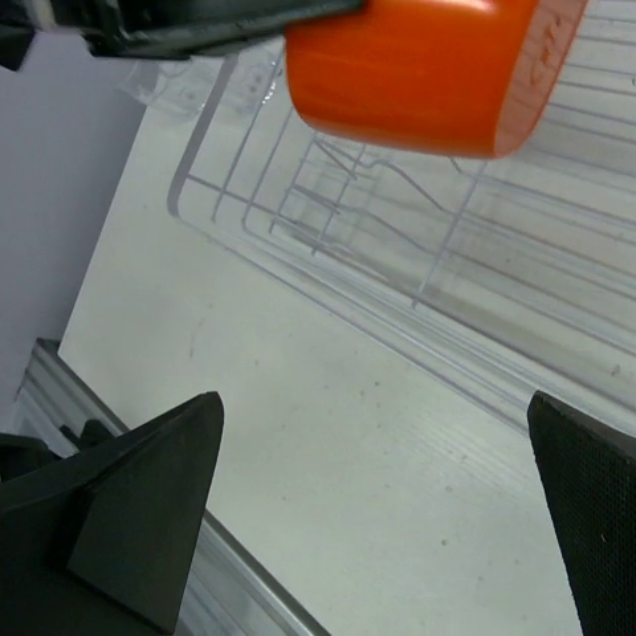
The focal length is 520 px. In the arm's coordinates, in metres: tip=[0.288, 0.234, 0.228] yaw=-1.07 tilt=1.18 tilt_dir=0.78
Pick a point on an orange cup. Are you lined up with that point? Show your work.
Orange cup: at (425, 76)
Where the gripper would land if lowered vertically: (567, 417)
Gap right in the image ≈ 0.020 m (measured parallel to the ground, though from here the point appears left of the landing spot)
Gap up in the image ≈ 0.094 m
Image right, in the arm's axes = (cos(yaw), sin(yaw)) = (cos(-1.07), sin(-1.07)) = (0.480, -0.877)
Image up, in the arm's axes = (-sin(yaw), cos(yaw)) = (0.877, 0.480)
Move = gap right · image right + gap up · image up = 0.020 · (0.480, -0.877) + 0.094 · (0.877, 0.480) = (0.092, 0.028) m
Target = tip + move = (0.288, 0.234) + (0.092, 0.028) = (0.380, 0.262) m
Distance to move = √(0.092² + 0.028²) = 0.096 m
Lined up (within 0.02 m)? 0.096 ≥ 0.02, so no
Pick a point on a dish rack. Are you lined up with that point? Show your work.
Dish rack: at (602, 268)
Where the gripper would land if lowered vertically: (567, 417)
Gap right in the image ≈ 0.029 m
Gap up in the image ≈ 0.090 m
Image right, in the arm's axes = (cos(yaw), sin(yaw)) = (cos(-1.07), sin(-1.07)) = (0.480, -0.877)
Image up, in the arm's axes = (-sin(yaw), cos(yaw)) = (0.877, 0.480)
Move = gap right · image right + gap up · image up = 0.029 · (0.480, -0.877) + 0.090 · (0.877, 0.480) = (0.093, 0.018) m
Target = tip + move = (0.288, 0.234) + (0.093, 0.018) = (0.381, 0.252) m
Distance to move = √(0.093² + 0.018²) = 0.095 m
Lined up (within 0.02 m)? 0.095 ≥ 0.02, so no
